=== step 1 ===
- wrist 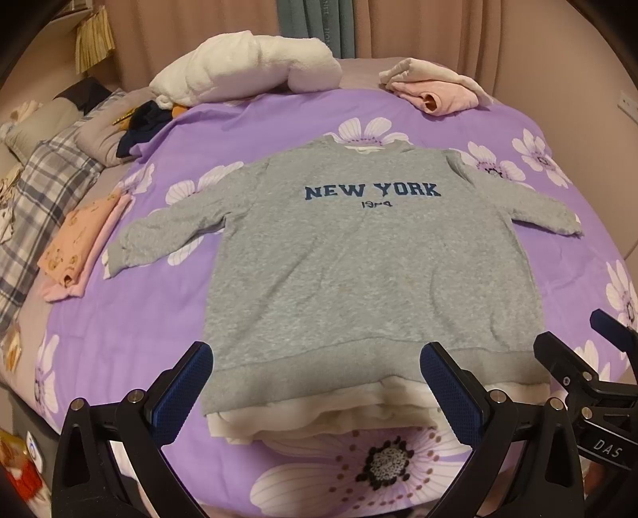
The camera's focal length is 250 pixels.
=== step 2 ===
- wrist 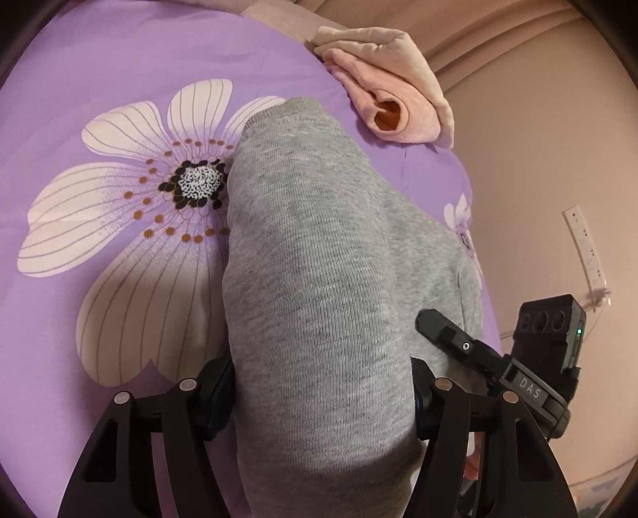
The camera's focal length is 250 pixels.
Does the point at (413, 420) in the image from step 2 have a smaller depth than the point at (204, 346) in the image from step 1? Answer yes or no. Yes.
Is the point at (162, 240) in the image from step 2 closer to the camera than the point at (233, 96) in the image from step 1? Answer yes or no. Yes.
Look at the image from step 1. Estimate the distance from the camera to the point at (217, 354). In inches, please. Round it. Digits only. 9
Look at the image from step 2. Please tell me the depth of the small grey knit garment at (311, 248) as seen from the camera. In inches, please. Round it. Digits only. 3
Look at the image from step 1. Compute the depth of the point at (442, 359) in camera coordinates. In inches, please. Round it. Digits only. 3
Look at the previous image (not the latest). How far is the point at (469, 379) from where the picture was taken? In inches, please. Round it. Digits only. 3
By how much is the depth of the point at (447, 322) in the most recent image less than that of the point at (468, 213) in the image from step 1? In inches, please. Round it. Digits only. 7
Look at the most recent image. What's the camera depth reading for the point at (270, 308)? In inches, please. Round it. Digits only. 3
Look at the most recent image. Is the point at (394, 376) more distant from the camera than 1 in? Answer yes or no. Yes.
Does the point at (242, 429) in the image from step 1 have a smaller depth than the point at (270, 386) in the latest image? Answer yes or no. No.
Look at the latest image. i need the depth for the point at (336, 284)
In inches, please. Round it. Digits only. 3
